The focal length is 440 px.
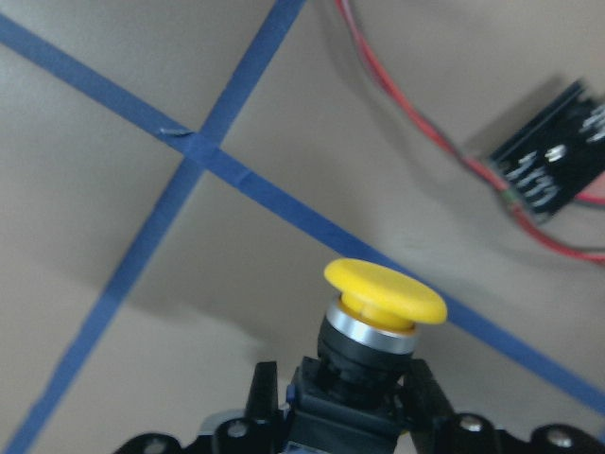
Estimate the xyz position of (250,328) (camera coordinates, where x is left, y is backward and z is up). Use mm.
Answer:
(24, -191, -44)

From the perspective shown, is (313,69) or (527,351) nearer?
(313,69)

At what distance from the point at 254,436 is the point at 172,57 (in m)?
0.144

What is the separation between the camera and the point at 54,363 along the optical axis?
19.1 centimetres

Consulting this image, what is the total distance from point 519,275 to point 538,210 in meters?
0.037

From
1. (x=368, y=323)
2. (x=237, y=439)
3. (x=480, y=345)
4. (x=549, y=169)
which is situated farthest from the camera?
(x=480, y=345)

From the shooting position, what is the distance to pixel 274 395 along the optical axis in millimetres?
129

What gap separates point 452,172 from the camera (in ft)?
0.618

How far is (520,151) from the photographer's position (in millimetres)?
173

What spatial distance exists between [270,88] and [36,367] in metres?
0.157

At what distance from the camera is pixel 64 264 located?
0.185m

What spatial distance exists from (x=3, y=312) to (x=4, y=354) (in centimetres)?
1.9

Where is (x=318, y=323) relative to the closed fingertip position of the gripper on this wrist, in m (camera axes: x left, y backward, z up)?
(0.007, -0.033, 0.016)

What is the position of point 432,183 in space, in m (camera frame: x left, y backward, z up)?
(-0.055, -0.189, 0.019)

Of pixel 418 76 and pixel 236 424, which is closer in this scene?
pixel 236 424

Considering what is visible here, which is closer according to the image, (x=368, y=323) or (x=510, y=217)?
(x=368, y=323)

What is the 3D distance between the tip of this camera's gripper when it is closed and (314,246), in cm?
5.8

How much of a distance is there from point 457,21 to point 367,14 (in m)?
0.037

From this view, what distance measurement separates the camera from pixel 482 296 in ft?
0.651

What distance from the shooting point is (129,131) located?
0.179m

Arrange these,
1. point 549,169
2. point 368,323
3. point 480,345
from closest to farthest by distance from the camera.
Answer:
1. point 368,323
2. point 549,169
3. point 480,345

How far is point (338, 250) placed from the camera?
7.50 inches

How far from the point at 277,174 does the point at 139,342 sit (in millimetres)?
95

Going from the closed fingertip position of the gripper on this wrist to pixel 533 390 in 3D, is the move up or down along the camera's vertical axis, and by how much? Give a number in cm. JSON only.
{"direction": "down", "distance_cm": 1.9}

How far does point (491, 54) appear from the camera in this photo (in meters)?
0.182

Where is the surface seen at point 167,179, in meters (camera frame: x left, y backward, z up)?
(0.057, -0.183, 0.021)

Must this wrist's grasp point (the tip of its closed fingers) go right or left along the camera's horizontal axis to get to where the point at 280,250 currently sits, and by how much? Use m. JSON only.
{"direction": "left", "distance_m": 0.023}
